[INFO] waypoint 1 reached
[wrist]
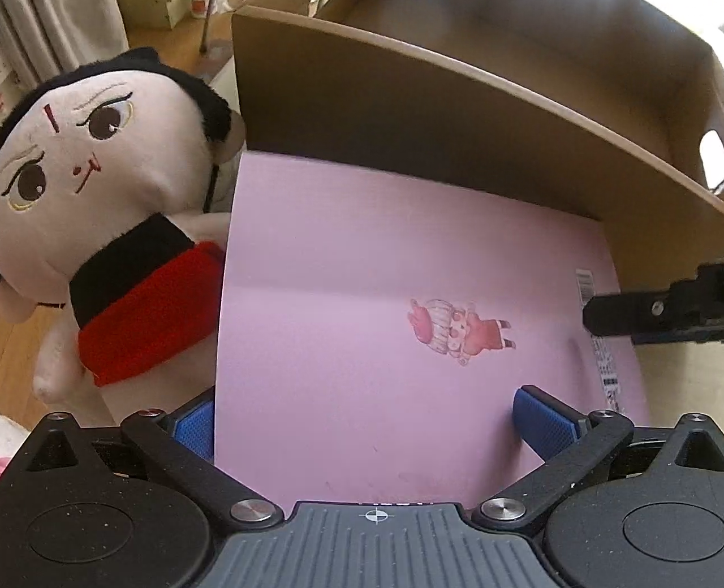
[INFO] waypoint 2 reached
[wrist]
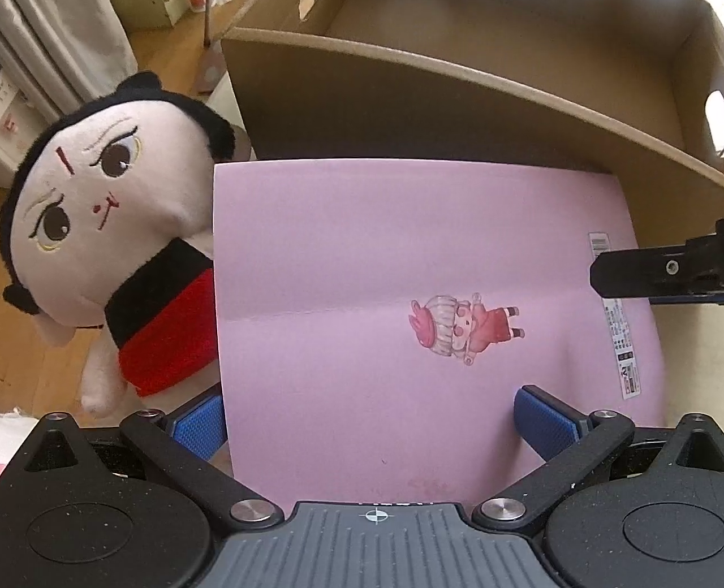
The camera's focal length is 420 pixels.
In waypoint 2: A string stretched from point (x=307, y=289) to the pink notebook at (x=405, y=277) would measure 3.1 centimeters.
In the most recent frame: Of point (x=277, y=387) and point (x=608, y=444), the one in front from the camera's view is point (x=608, y=444).
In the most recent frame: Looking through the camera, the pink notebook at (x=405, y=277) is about 13.5 centimeters away.
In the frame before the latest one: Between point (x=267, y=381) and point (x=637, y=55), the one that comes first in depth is point (x=267, y=381).
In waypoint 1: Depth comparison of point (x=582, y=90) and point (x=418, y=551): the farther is point (x=582, y=90).
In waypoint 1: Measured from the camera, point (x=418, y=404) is 12.8 centimeters away.
